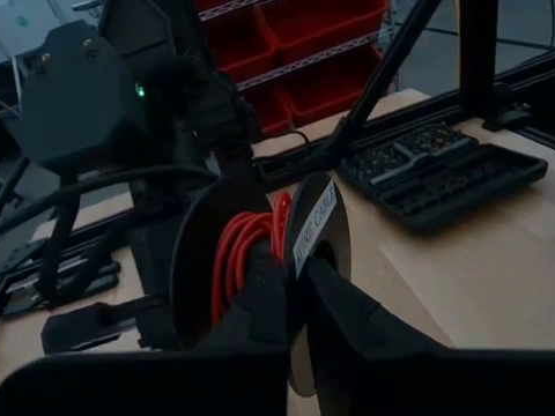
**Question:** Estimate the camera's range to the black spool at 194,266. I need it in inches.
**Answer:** ~4.7 in.

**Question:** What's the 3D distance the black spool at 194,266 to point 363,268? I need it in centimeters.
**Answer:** ~28.4 cm.

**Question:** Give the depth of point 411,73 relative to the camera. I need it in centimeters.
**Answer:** ~272.6 cm.

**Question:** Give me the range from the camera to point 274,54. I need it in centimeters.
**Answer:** ~189.6 cm.

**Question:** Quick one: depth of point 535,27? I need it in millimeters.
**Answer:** ~2744 mm.

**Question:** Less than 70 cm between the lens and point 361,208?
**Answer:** Yes.

